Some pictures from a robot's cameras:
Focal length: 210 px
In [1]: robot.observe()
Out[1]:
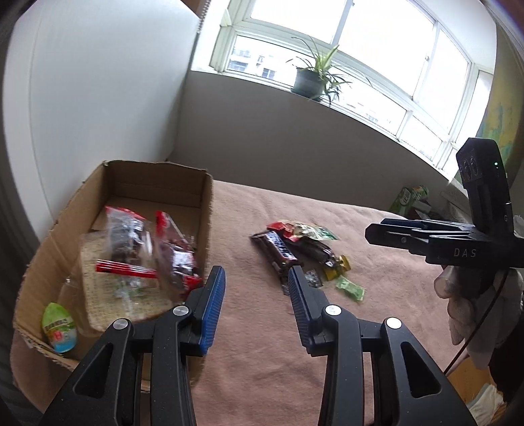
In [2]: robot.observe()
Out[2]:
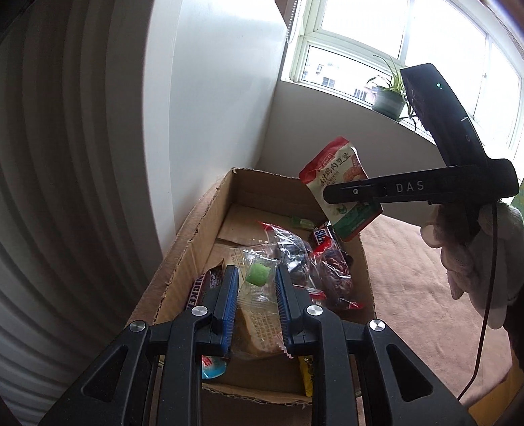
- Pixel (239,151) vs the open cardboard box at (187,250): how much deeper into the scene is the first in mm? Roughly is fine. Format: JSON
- {"answer_mm": 282}
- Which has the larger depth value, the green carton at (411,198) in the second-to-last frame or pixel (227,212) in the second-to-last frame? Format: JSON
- {"answer": "green carton at (411,198) in the second-to-last frame"}
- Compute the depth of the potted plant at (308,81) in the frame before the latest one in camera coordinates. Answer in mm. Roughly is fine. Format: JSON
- {"answer_mm": 679}
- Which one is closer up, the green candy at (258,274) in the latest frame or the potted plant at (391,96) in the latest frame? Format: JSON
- {"answer": "green candy"}
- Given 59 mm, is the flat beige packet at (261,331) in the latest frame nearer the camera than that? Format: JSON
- {"answer": false}
